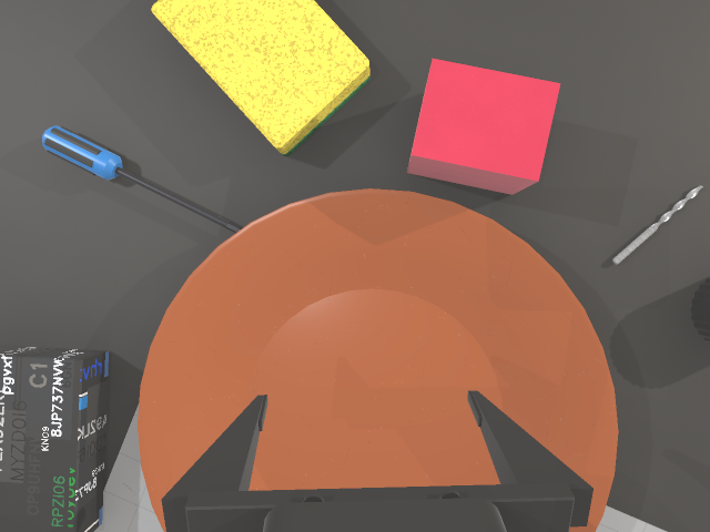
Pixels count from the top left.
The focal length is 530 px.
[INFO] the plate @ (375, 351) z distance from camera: 29 centimeters.
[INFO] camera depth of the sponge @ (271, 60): 27 centimeters.
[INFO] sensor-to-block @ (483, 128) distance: 24 centimeters.
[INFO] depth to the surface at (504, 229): 27 centimeters.
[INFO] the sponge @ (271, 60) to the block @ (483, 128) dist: 11 centimeters.
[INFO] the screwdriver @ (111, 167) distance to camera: 29 centimeters.
